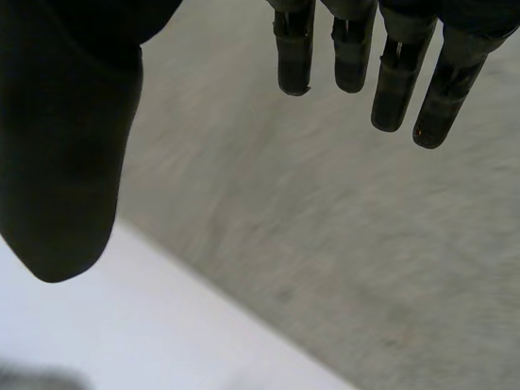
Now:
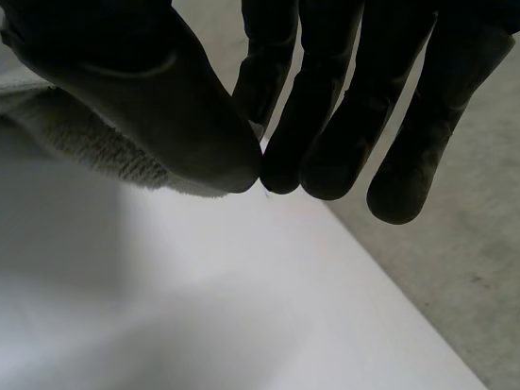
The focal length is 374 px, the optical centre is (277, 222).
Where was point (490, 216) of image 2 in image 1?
[383, 286]
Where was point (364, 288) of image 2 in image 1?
[294, 388]
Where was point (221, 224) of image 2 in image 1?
out of view
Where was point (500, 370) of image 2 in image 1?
out of view
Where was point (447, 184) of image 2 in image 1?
[341, 266]
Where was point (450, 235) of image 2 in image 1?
[357, 309]
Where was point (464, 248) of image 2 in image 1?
[372, 318]
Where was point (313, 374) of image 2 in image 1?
out of view
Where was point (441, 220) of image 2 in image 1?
[345, 298]
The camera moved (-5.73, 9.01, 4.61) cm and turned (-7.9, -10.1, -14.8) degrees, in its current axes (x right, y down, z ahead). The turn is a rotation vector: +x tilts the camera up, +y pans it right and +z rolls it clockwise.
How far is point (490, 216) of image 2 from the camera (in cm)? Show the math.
Same point in image 1: (383, 286)
Lens distortion: small
Without the rotation = (383, 286) rotated by (7.9, 10.1, 14.8) degrees = (441, 271)
Disparity in y = 271 − 216 = 55 px
Pixels from centre = 271 − 222 = 49 px
Depth = (focal length × move down − pixels from centre × move ahead) / disparity = (374 × 9.01 − 49 × 4.61) / 55 = (3369.74 − 225.89) / 55 = 3143.85 / 55 = 57.2 cm
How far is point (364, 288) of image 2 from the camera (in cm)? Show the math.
Same point in image 1: (294, 388)
Lens distortion: small
Without the rotation = (294, 388) rotated by (7.9, 10.1, 14.8) degrees = (323, 339)
Disparity in y = 339 − 288 = 51 px
Pixels from centre = 339 − 222 = 117 px
Depth = (focal length × move down − pixels from centre × move ahead) / disparity = (374 × 9.01 − 117 × 4.61) / 51 = (3369.74 − 539.37) / 51 = 2830.37 / 51 = 55.5 cm
